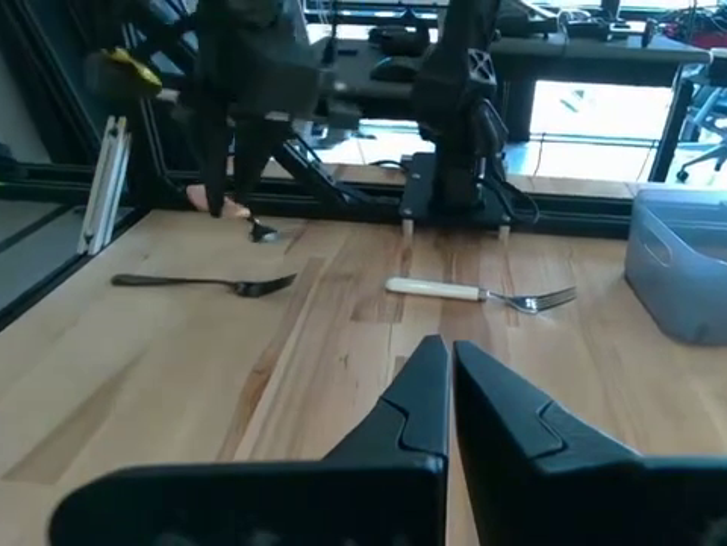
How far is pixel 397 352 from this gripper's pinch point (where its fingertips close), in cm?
27.8

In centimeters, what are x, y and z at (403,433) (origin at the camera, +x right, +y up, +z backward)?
(0.5, -2.1, -6.4)

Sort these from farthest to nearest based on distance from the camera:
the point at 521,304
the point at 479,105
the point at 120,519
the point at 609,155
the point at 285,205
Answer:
the point at 609,155
the point at 285,205
the point at 479,105
the point at 521,304
the point at 120,519

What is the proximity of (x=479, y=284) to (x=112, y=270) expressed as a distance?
35.1 centimetres

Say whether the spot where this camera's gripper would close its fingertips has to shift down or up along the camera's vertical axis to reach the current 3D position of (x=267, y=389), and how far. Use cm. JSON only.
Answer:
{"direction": "down", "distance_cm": 6.3}

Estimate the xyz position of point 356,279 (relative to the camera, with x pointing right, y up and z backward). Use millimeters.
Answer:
(-5, -7, -473)

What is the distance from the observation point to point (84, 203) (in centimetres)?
62.6

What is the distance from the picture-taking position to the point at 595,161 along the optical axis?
3.052m

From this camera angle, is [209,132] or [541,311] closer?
[209,132]

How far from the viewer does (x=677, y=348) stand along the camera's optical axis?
37.6 centimetres

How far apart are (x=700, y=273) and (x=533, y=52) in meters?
0.607

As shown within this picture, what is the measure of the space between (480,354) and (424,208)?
47.2cm

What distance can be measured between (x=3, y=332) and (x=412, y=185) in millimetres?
419

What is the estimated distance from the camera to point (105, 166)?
0.546 metres

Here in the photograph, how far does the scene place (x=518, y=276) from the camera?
46.9cm

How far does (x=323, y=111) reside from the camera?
388 mm

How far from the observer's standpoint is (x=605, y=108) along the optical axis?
3150 mm

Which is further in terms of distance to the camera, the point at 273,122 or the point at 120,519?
the point at 273,122

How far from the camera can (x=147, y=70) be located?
325 mm

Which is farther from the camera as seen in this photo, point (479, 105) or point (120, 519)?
point (479, 105)

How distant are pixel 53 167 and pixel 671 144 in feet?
8.967

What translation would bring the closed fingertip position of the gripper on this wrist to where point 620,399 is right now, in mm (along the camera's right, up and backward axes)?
(161, -71, -225)

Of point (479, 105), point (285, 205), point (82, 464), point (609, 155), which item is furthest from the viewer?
point (609, 155)

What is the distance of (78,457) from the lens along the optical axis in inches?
12.32

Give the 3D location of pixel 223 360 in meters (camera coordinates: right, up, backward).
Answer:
(-0.104, -0.066, -0.382)

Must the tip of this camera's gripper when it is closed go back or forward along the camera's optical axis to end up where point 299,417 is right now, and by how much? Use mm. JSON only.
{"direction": "forward", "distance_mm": 224}

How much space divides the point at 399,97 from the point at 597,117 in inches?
113.93
